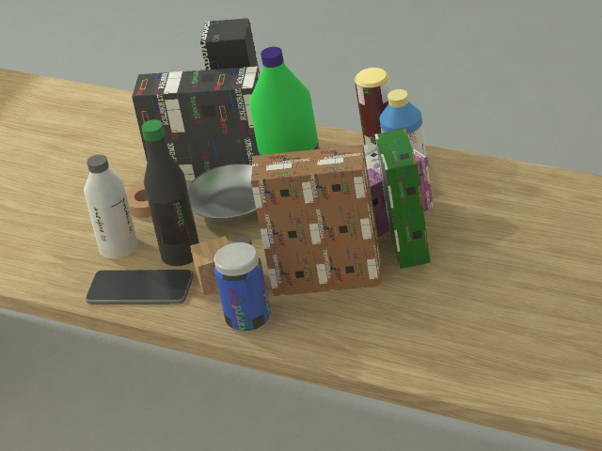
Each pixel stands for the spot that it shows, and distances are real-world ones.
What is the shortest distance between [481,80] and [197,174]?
1.370 metres

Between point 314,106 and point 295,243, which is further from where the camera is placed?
point 314,106

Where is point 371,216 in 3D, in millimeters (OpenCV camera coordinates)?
(97, -12, 2863)

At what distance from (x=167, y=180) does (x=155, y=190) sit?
0.90 inches

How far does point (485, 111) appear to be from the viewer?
4.335m

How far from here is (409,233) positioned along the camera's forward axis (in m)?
2.918

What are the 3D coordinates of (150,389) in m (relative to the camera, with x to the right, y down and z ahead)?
(-0.274, 0.300, 3.768)

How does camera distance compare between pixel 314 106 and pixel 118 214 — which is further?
pixel 314 106

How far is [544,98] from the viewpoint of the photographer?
4343 mm

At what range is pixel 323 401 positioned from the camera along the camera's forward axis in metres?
3.672

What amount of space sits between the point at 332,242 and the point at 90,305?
1.235 feet

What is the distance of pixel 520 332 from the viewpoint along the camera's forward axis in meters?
2.803

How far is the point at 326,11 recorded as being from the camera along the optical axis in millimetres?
4759

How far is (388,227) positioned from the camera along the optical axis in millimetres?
3019

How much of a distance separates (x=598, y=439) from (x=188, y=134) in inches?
34.38

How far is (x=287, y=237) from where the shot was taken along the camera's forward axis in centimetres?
288.0

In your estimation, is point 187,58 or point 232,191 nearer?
point 232,191

